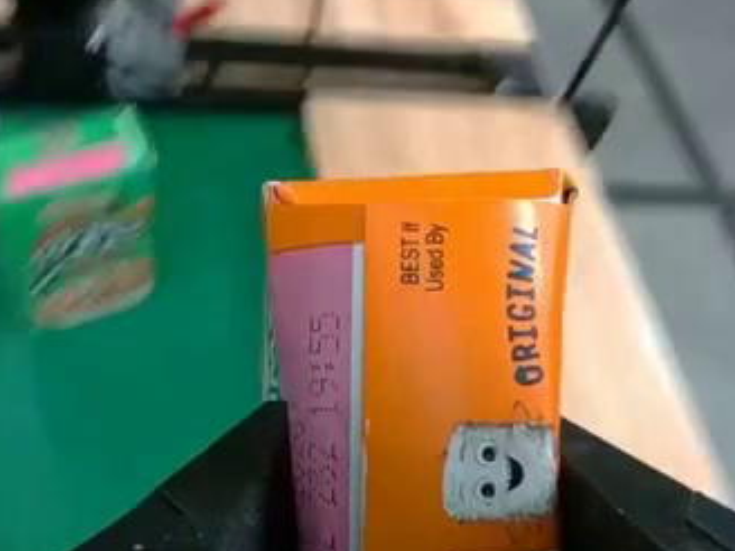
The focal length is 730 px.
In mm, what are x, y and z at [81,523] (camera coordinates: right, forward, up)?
(-144, 357, -125)

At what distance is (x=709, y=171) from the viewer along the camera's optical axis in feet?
6.351

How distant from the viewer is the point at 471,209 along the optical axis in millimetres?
81

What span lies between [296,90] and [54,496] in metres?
0.336

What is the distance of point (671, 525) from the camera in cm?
6.8

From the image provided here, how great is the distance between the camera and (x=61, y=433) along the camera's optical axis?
0.382 metres

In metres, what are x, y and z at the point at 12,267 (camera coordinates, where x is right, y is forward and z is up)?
(-0.175, 0.355, 0.004)

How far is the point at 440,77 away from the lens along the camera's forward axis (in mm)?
605

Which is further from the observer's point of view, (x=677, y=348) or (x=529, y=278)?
(x=677, y=348)

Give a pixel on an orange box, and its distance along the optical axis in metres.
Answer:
(424, 455), 0.080 metres

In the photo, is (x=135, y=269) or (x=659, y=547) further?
(x=135, y=269)

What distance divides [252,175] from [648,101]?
1811mm

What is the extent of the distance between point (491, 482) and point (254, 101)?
0.500 meters

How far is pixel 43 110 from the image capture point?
0.509 metres

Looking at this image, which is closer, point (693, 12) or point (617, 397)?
point (617, 397)

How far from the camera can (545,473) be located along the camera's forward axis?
0.264 ft

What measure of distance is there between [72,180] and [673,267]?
1.610 meters

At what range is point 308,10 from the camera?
632 millimetres
